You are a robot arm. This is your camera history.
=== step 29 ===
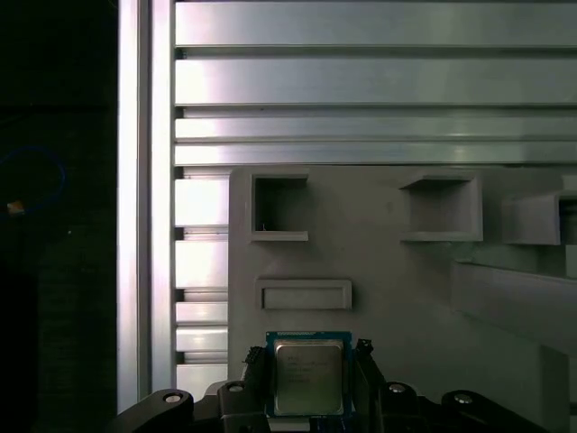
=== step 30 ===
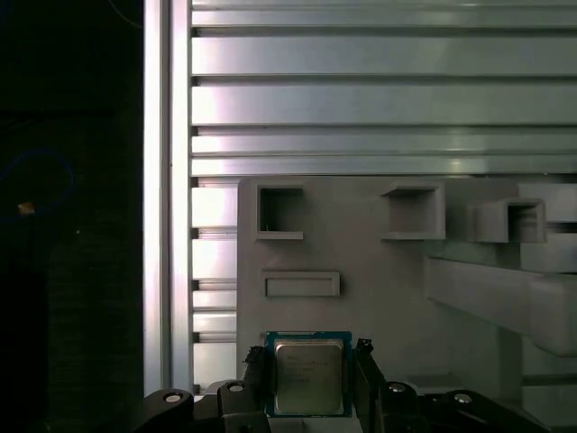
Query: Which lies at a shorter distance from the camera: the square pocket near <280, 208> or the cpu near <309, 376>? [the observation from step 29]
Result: cpu
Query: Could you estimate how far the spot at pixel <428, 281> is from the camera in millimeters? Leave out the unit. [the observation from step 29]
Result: 227
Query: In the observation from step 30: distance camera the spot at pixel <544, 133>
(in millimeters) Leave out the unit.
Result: 285
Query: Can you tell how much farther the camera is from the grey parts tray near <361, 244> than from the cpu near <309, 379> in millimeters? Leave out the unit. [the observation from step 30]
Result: 122
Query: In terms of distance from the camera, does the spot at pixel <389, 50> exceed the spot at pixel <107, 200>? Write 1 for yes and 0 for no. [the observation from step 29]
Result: 0
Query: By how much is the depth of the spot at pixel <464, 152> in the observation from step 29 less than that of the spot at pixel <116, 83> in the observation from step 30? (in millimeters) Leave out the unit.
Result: 895
